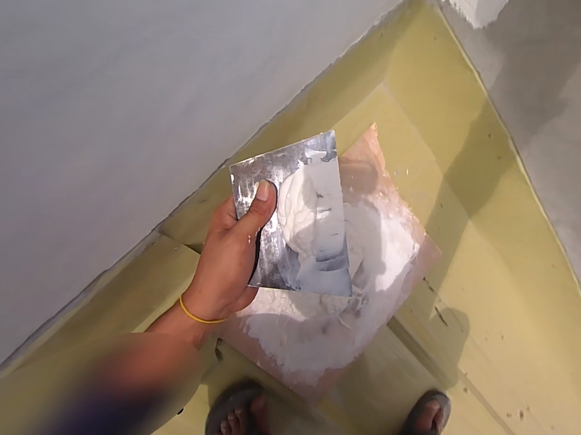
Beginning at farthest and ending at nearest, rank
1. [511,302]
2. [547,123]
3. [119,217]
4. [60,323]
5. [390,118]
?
[511,302], [390,118], [547,123], [60,323], [119,217]

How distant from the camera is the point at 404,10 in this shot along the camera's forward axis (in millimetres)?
415

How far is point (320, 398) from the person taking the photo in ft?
1.789

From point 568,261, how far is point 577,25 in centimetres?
48.3

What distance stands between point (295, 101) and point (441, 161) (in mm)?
366

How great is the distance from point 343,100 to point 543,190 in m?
0.403

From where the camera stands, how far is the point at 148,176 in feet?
0.874

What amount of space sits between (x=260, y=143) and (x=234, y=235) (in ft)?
0.523

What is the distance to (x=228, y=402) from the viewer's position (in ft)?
1.617

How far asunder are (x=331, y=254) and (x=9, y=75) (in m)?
0.235

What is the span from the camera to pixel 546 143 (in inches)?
17.20

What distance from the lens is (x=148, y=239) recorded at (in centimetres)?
30.9

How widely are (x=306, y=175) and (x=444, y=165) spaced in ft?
1.422

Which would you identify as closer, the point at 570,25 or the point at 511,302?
the point at 570,25

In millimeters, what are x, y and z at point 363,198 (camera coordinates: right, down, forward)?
(135, -36, 508)

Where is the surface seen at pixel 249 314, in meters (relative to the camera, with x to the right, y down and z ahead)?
(-0.070, 0.165, 0.465)

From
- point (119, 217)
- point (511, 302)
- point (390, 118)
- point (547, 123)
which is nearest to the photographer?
point (119, 217)

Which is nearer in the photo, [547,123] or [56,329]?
[56,329]

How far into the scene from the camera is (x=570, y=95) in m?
0.369

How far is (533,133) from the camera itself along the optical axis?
1.438ft

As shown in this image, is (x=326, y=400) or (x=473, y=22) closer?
(x=473, y=22)

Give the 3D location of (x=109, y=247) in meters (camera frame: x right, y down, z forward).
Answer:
(-0.179, 0.030, 0.273)

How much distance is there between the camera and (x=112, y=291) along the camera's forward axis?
32.6 cm
